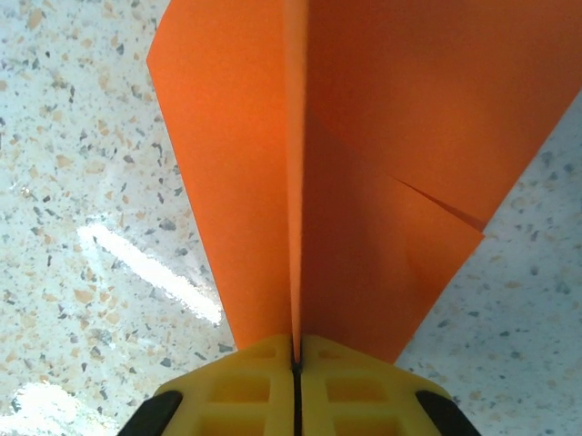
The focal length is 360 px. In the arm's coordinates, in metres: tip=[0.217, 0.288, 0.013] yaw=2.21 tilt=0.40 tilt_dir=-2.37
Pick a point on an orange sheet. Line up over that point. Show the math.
Orange sheet: at (352, 136)
Spot straight below the gripper: (298, 345)
Error right in the picture ≈ 0.015 m
Error up in the picture ≈ 0.056 m
Picture right, in the arm's axes = (cos(yaw), sin(yaw)) = (cos(2.21), sin(2.21)) = (-0.597, 0.803)
Picture up, in the arm's axes = (-sin(yaw), cos(yaw)) = (-0.803, -0.597)
Move = error right × picture right + error up × picture up = 0.015 × (-0.597, 0.803) + 0.056 × (-0.803, -0.597) = (-0.054, -0.021) m
Goal = tip + move = (0.217, 0.288) + (-0.054, -0.021) = (0.163, 0.267) m
Distance to move = √((-0.054)² + (-0.021)²) = 0.058 m
Lined up already (within 0.02 m)? 0.058 ≥ 0.02, so no
